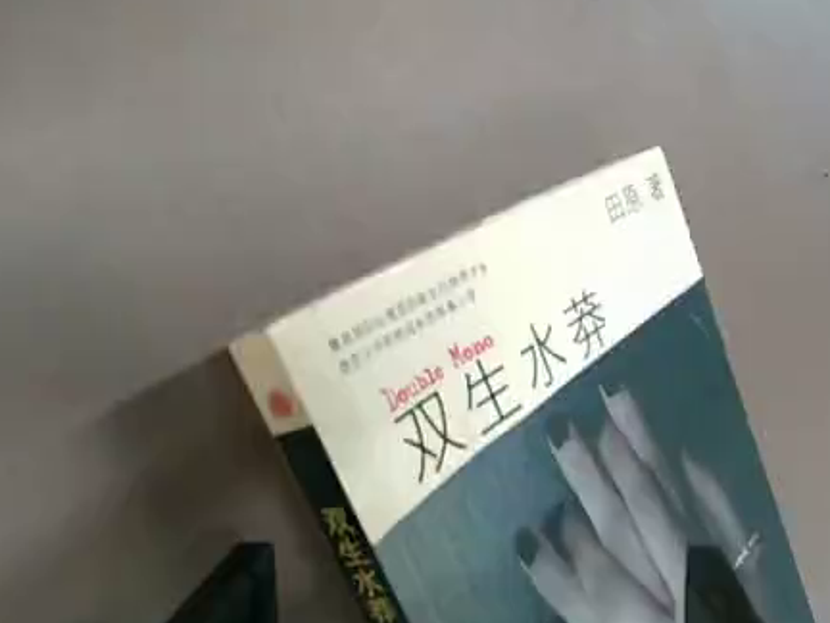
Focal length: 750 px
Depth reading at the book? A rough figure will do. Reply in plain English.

Depth: 7 in.

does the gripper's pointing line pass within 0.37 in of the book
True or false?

false

